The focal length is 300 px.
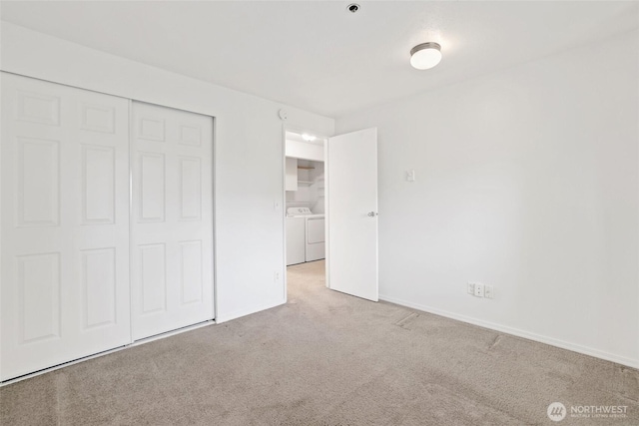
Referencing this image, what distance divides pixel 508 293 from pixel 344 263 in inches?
70.5

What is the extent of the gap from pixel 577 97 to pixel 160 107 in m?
3.33

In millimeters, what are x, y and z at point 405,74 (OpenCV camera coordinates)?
(770, -1237, 2662)

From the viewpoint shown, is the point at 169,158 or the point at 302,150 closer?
the point at 169,158

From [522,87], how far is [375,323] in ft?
7.94

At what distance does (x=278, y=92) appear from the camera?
306 cm

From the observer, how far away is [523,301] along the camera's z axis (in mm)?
2523

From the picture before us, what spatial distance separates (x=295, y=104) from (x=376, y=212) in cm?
156

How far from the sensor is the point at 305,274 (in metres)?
4.80

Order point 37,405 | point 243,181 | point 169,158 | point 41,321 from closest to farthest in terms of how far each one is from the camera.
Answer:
point 37,405, point 41,321, point 169,158, point 243,181

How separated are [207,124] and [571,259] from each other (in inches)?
130

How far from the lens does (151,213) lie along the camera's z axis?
8.26ft

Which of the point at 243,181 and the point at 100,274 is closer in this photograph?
the point at 100,274

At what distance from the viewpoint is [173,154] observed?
2637 mm

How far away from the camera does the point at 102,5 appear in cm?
173

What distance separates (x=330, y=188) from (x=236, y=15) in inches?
94.4

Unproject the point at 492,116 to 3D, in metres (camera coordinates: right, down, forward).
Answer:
(1.54, -0.86, 2.66)

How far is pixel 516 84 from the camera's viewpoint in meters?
2.52

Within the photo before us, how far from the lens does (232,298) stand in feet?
9.88

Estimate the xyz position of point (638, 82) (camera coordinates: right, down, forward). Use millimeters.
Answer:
(2158, -885, 2020)

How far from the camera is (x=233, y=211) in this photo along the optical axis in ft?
9.86

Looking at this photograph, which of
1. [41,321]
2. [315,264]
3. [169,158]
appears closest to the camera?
[41,321]

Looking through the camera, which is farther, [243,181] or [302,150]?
[302,150]
